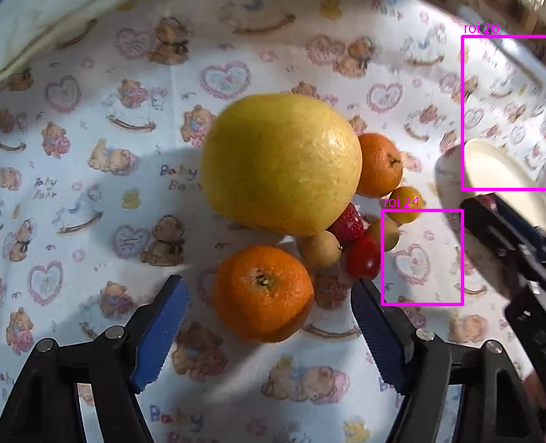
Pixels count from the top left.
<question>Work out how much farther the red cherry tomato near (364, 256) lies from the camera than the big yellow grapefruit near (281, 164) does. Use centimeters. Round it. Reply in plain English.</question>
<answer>by 5 centimetres</answer>
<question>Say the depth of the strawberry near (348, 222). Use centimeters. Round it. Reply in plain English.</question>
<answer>Its depth is about 16 centimetres.</answer>
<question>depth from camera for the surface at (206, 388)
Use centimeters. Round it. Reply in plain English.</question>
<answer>12 centimetres.</answer>
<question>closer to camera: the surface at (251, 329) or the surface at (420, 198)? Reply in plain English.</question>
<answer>That would be the surface at (251, 329).</answer>
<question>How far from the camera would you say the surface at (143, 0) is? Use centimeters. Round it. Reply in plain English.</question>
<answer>Close to 10 centimetres.</answer>
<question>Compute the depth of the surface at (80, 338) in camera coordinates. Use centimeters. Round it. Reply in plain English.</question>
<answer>Its depth is about 12 centimetres.</answer>
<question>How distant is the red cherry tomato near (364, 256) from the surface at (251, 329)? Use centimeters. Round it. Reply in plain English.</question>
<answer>Approximately 8 centimetres.</answer>
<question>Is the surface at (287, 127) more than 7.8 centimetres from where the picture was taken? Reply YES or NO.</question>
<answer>YES</answer>
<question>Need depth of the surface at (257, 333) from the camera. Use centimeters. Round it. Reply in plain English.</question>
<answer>11 centimetres from the camera.</answer>
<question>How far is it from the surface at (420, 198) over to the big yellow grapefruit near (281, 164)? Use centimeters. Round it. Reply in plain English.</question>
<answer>It comes to 13 centimetres.</answer>
